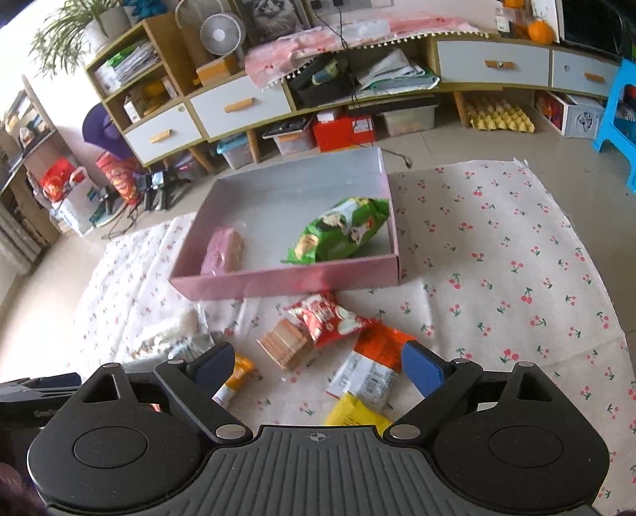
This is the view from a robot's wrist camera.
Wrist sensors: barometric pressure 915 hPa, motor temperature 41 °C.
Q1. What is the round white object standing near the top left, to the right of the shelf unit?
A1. It is a small fan.

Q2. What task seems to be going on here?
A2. Packaged snacks seem to be getting sorted into an open box.

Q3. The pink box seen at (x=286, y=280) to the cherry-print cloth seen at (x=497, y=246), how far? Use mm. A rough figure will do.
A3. ~227 mm

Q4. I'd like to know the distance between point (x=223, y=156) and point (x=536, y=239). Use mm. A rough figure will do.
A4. ~1231 mm

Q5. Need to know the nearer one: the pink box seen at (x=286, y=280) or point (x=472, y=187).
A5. the pink box seen at (x=286, y=280)

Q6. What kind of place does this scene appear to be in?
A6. A cluttered room in a home

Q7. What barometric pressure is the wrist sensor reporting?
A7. The reported barometric pressure is 915 hPa.

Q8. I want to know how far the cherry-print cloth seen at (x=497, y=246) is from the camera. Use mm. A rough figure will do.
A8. ~277 mm

